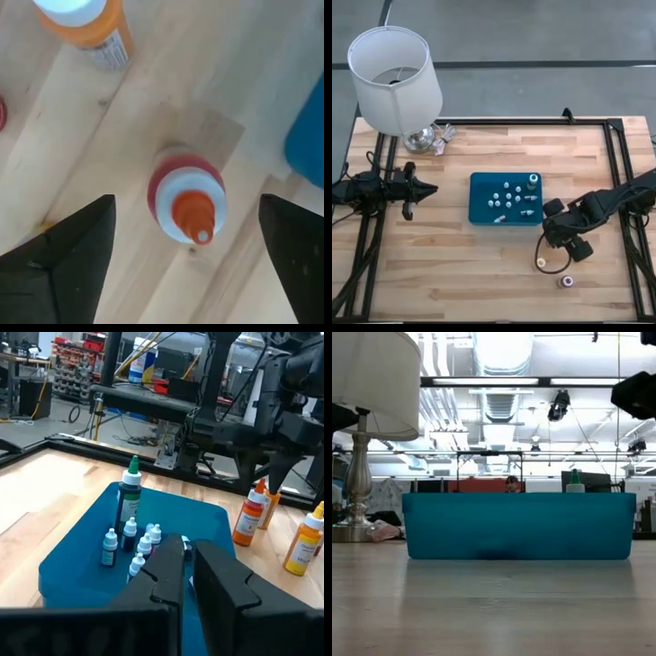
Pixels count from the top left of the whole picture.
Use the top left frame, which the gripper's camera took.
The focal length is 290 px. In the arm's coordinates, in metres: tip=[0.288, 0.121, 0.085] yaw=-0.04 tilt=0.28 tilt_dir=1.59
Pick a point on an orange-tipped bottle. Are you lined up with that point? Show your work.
Orange-tipped bottle: at (187, 200)
Going straight down, the gripper lands at: (194, 211)
Offset right in the picture ≈ -0.002 m
Offset up in the picture ≈ 0.005 m
Picture right, in the arm's axes = (cos(yaw), sin(yaw)) = (cos(-0.04), sin(-0.04)) = (0.999, -0.040)
Picture up, in the arm's axes = (-sin(yaw), cos(yaw)) = (0.040, 0.999)
Move = offset right × picture right + offset up × picture up = -0.002 × (0.999, -0.040) + 0.005 × (0.040, 0.999) = (-0.002, 0.005) m
Target = tip + move = (0.288, 0.121) + (-0.002, 0.005) = (0.286, 0.126) m
Distance to move = √((-0.002)² + 0.005²) = 0.005 m
Lined up (within 0.02 m)? 0.005 < 0.02, so yes
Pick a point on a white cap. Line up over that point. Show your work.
White cap: at (83, 22)
Going straight down, the gripper lands at: (194, 211)
Offset right in the picture ≈ -0.042 m
Offset up in the picture ≈ 0.070 m
Picture right, in the arm's axes = (cos(yaw), sin(yaw)) = (cos(-0.04), sin(-0.04)) = (0.999, -0.040)
Picture up, in the arm's axes = (-sin(yaw), cos(yaw)) = (0.040, 0.999)
Move = offset right × picture right + offset up × picture up = -0.042 × (0.999, -0.040) + 0.070 × (0.040, 0.999) = (-0.039, 0.072) m
Target = tip + move = (0.288, 0.121) + (-0.039, 0.072) = (0.249, 0.193) m
Distance to move = √((-0.039)² + 0.072²) = 0.082 m
Lined up before moving (within 0.02 m)? 0.082 ≥ 0.02, so no
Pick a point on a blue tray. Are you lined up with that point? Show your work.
Blue tray: at (320, 154)
Going straight down, the gripper lands at: (194, 211)
Offset right in the picture ≈ 0.070 m
Offset up in the picture ≈ 0.019 m
Picture right, in the arm's axes = (cos(yaw), sin(yaw)) = (cos(-0.04), sin(-0.04)) = (0.999, -0.040)
Picture up, in the arm's axes = (-sin(yaw), cos(yaw)) = (0.040, 0.999)
Move = offset right × picture right + offset up × picture up = 0.070 × (0.999, -0.040) + 0.019 × (0.040, 0.999) = (0.071, 0.016) m
Target = tip + move = (0.288, 0.121) + (0.071, 0.016) = (0.359, 0.137) m
Distance to move = √(0.071² + 0.016²) = 0.073 m
Lined up (within 0.02 m)? 0.073 ≥ 0.02, so no
